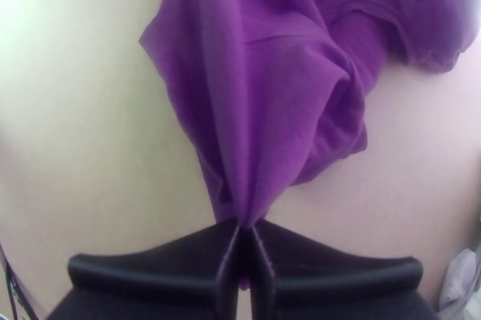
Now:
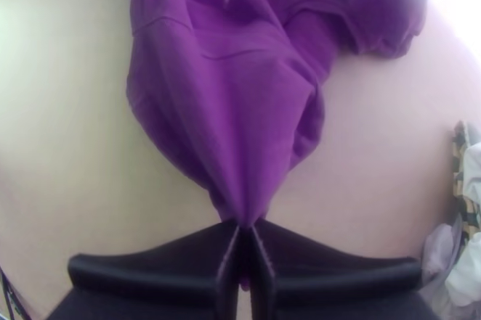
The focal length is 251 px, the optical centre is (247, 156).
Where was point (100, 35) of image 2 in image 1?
[130, 14]
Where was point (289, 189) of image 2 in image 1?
[326, 203]
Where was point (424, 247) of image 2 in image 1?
[447, 272]
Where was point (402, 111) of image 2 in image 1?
[442, 129]
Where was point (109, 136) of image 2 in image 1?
[133, 126]
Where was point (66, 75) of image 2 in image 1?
[89, 55]
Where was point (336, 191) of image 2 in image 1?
[372, 208]
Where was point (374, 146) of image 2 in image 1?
[413, 164]
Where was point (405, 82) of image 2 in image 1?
[446, 99]
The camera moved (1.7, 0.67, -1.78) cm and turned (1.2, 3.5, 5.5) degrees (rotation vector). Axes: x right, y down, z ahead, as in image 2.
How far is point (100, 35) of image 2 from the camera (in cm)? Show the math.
Same point in image 1: (130, 14)
Lens distortion: too large to triangulate
Depth ≈ 19.4 cm
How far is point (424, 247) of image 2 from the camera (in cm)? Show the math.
Same point in image 1: (447, 272)
Lens distortion: too large to triangulate
Depth ≈ 20.2 cm
